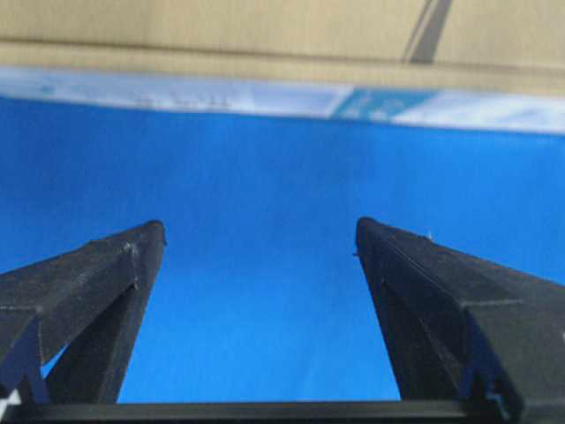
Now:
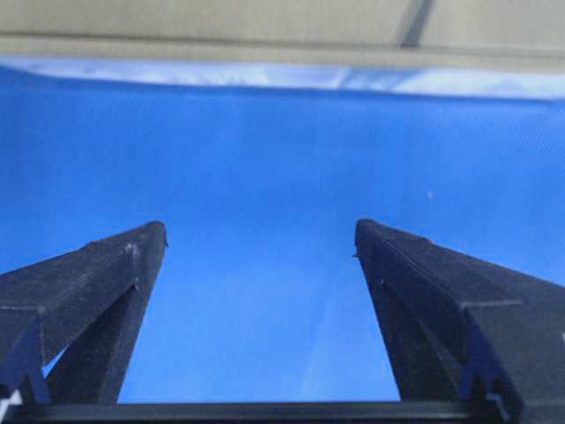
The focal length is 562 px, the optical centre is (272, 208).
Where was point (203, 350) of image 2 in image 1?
hidden
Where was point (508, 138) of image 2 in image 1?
[519, 173]
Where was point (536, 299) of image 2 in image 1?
on the gripper
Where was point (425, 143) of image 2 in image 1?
[429, 177]
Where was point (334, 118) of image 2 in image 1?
[330, 147]
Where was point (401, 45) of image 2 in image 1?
[411, 60]
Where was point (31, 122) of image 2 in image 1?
out of view
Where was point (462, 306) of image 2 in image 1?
on the gripper
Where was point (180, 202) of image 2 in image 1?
hidden
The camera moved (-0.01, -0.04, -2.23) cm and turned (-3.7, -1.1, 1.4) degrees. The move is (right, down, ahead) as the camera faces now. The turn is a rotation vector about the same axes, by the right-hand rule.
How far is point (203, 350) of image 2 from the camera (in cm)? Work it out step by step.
Match in image 1: hidden, so can't triangulate
Depth by eye ≈ 25.3 cm
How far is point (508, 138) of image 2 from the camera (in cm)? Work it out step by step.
Match in image 1: (519, 173)
Lens distortion: small
With the camera's turn undone = (519, 173) rotated by (3.7, 1.1, -1.4) degrees = (532, 130)
Parallax in x = 532 − 508 = 24 px
Pixels from centre = 532 − 272 = 260 px
Depth = (focal length × move right − pixels from centre × move ahead) / parallax = (562 × (-0.01) − 260 × (-2.23)) / 24 = (-5.62 − (-579.8)) / 24 = 574.18 / 24 = 23.9 cm
